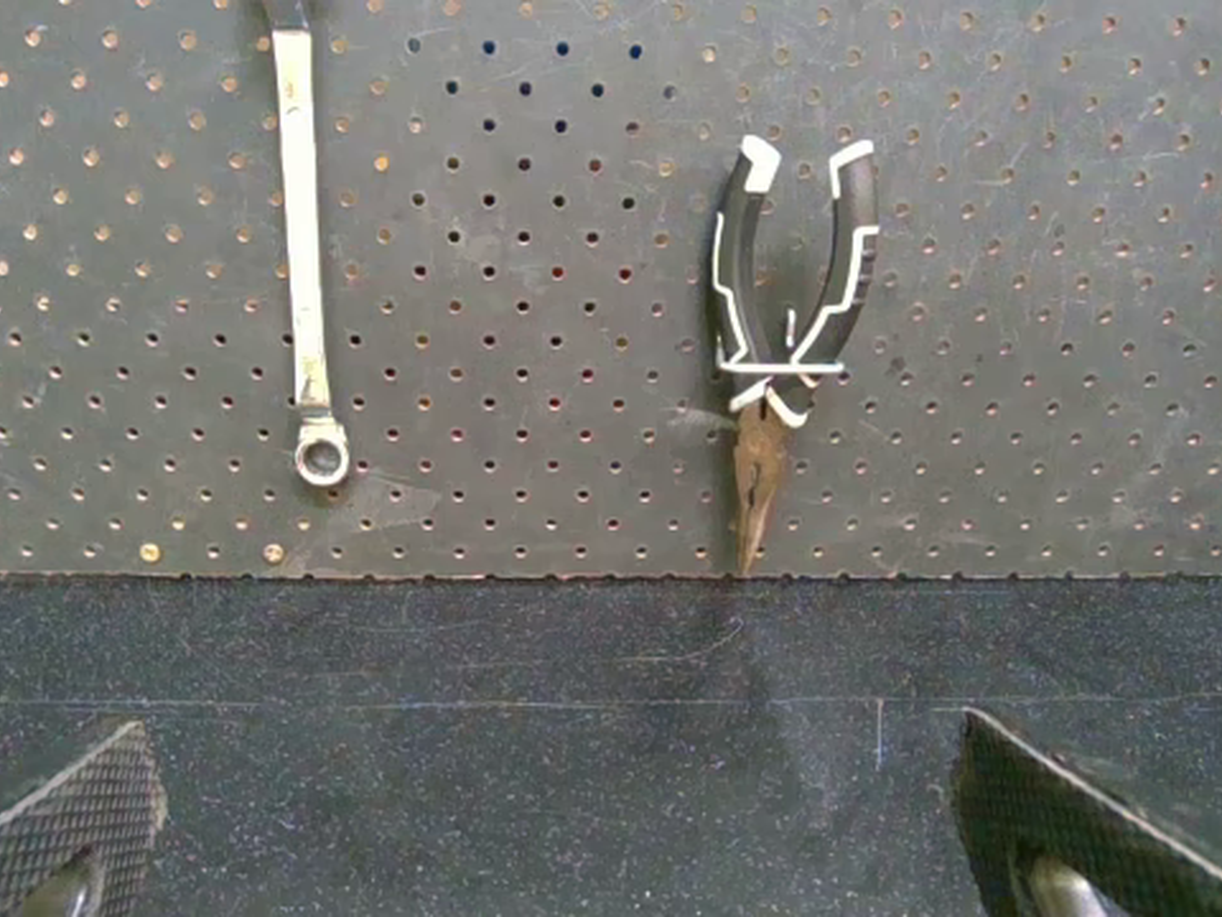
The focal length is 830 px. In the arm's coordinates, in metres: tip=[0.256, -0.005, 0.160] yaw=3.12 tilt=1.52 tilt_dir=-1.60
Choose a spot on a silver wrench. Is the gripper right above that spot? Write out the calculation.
Silver wrench: pixel (304, 243)
Where the gripper would land: below the picture
Offset right in the picture: about -0.097 m
Offset up in the picture: about 0.227 m
Picture right, in the arm's axes = (cos(yaw), sin(yaw)) = (cos(3.12), sin(3.12)) = (-1.000, 0.022)
Picture up, in the arm's axes = (-sin(yaw), cos(yaw)) = (-0.022, -1.000)
Move = offset right * picture right + offset up * picture up = -0.097 * (-1.000, 0.022) + 0.227 * (-0.022, -1.000) = (0.092, -0.229) m
Target = tip + move = (0.256, -0.005) + (0.092, -0.229) = (0.348, -0.234) m
Length of the move = sqrt(0.092^2 + (-0.229)^2) = 0.247 m
Lined up (within 0.02 m)? 0.247 >= 0.02, so no
